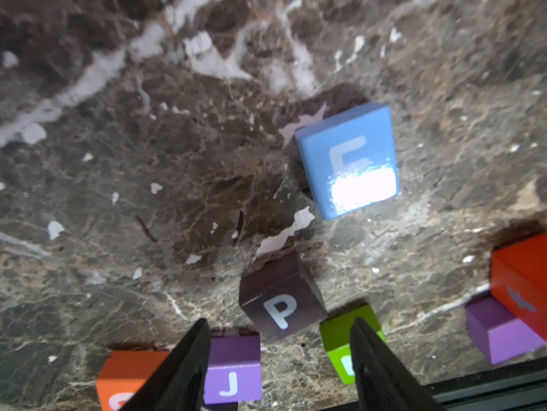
Question: Which one is closer to the lens, the spot at pixel (298, 381) or the spot at pixel (72, 144), in this image?
A. the spot at pixel (72, 144) B. the spot at pixel (298, 381)
Answer: A.

Question: Of the spot at pixel (243, 396) and the spot at pixel (270, 70), which is a longer way from the camera?
A. the spot at pixel (270, 70) B. the spot at pixel (243, 396)
Answer: B.

Question: Camera distance of the spot at pixel (48, 374)?
A. 127 mm B. 35 mm C. 83 mm D. 54 mm
Answer: A.

Question: Along the viewing direction, how far away is the spot at pixel (87, 270)?
A. 61 mm B. 103 mm
Answer: B.

Question: how far away is the spot at pixel (502, 237) from the camera in this shot
A. 109 mm B. 62 mm C. 192 mm D. 339 mm
Answer: A.

